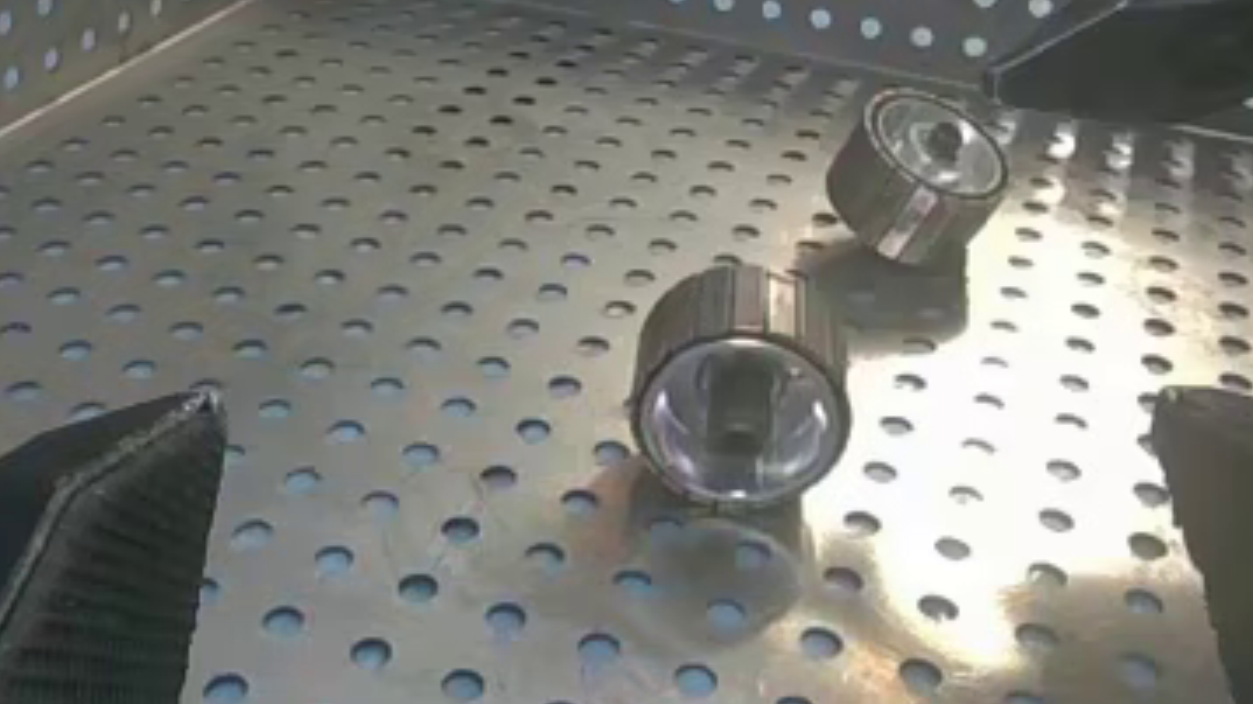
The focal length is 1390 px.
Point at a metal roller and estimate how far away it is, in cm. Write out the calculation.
Position in the image: (915, 180)
Edges: (873, 251), (957, 113)
Span in pixels = √((957 − 873)² + (251 − 113)²) = 162 px
True span ≈ 3.6 cm
Distance from the camera = focal length × true span ÷ span in pixels = 1390 × 3.6 ÷ 162 = 30.9 cm
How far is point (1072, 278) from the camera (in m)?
0.301
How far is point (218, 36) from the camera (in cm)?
40.2
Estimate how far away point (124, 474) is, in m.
0.083
